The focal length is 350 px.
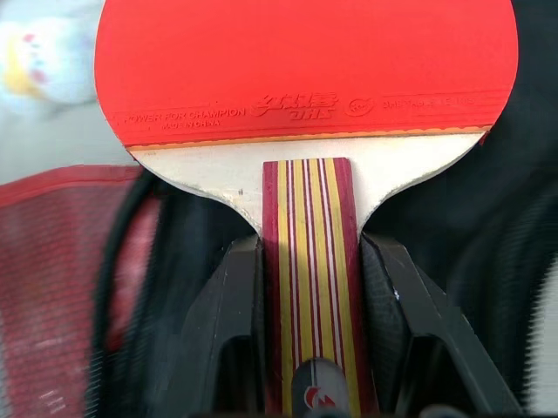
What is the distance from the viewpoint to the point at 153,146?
110 mm

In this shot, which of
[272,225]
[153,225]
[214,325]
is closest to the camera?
[214,325]

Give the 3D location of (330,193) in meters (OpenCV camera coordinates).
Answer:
(0.015, -0.004, 0.094)

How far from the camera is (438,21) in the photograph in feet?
0.357

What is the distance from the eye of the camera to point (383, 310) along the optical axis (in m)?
0.069

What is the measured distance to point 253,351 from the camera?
2.41 inches

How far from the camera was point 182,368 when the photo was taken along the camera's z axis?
0.182 feet

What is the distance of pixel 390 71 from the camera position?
10.8 cm

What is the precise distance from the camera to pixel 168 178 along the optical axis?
10.7 centimetres

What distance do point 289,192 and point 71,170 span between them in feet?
0.315

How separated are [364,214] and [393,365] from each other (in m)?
0.040

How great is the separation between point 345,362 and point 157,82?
101 mm

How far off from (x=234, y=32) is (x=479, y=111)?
0.082 meters

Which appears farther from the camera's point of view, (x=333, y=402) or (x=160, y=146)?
(x=160, y=146)

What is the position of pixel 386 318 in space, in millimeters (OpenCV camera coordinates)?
(22, 21, 67)

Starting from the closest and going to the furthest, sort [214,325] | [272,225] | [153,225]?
1. [214,325]
2. [272,225]
3. [153,225]

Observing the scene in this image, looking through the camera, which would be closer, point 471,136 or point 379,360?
point 379,360

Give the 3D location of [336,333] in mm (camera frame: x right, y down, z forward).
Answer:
(13, 27, 75)

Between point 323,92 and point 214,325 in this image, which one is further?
point 323,92

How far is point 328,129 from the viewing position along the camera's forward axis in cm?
10.6

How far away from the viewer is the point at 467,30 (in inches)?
4.26

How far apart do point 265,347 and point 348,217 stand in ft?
0.125
